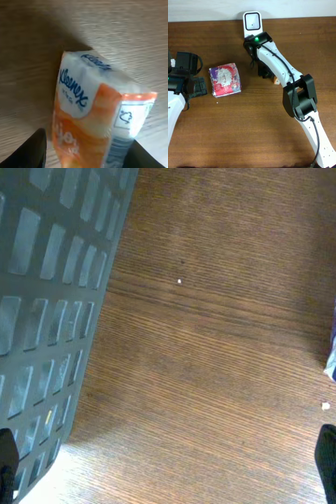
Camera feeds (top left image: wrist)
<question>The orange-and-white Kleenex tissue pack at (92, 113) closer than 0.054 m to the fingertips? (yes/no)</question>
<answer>Yes.</answer>
